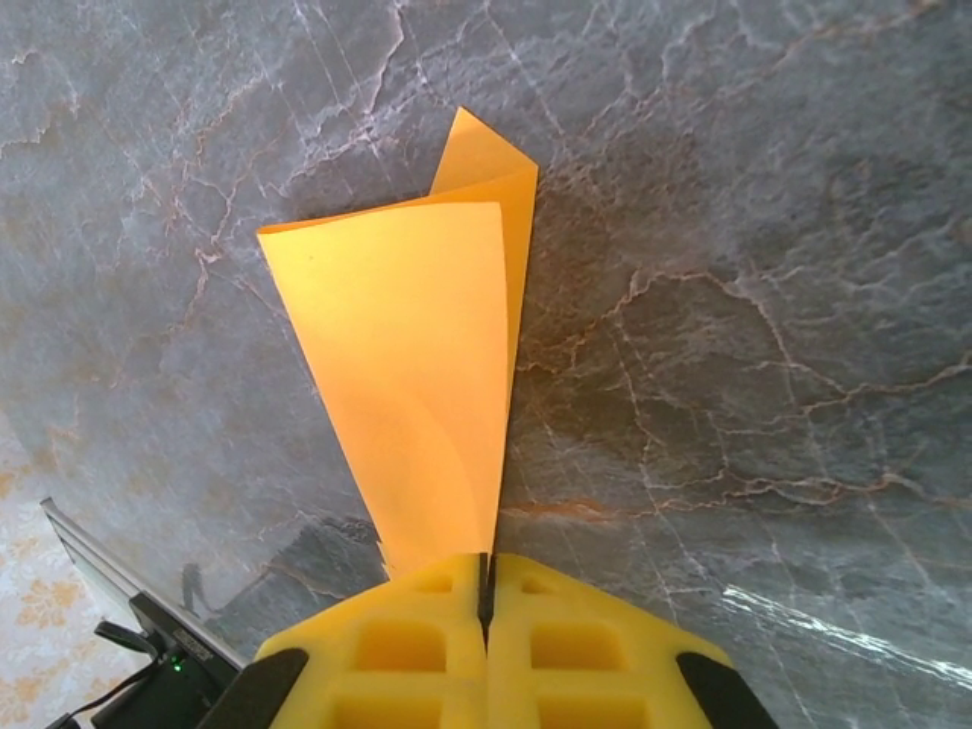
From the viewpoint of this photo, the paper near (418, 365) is 12.7 centimetres away.
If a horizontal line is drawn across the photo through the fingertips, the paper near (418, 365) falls above it.
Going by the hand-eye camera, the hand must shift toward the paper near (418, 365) up.
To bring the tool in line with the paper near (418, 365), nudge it left.
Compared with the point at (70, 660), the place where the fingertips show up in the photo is higher.
